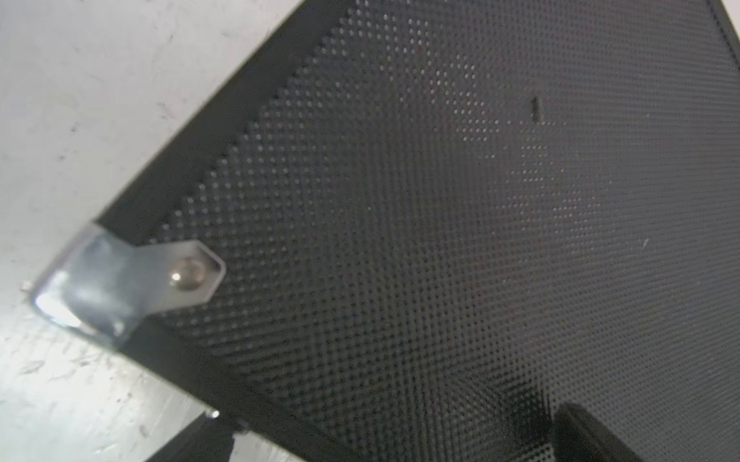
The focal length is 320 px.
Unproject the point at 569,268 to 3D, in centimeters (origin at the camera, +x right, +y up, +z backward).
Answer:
(6.1, -1.1, -10.2)

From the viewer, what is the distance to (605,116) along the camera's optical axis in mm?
109

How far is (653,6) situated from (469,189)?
10.5 cm

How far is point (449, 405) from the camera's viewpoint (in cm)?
8.4

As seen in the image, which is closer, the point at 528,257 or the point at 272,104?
the point at 272,104

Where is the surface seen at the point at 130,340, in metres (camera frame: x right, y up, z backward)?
(-0.044, -0.019, -0.058)

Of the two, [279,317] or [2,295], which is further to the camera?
[2,295]

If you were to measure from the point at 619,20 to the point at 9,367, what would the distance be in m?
0.216

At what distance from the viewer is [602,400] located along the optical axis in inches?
4.15

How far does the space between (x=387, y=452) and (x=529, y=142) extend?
0.283 ft

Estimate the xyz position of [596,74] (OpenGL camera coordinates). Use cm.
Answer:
(7.3, 4.7, -10.8)

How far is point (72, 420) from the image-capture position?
9.6cm

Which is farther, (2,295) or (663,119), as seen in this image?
(663,119)

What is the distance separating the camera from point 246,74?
6.7 centimetres

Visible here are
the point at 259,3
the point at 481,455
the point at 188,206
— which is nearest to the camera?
the point at 188,206

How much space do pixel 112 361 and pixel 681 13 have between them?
23.3 centimetres

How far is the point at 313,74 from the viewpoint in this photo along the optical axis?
7.2cm

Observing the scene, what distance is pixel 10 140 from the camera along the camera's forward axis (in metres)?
0.090

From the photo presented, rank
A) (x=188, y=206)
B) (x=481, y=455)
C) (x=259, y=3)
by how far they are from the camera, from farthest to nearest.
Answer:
1. (x=259, y=3)
2. (x=481, y=455)
3. (x=188, y=206)

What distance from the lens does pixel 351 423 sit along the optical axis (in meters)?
0.074

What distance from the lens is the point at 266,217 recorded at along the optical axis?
0.069 metres

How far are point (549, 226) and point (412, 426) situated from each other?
0.066 meters

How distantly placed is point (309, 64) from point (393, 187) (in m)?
0.032
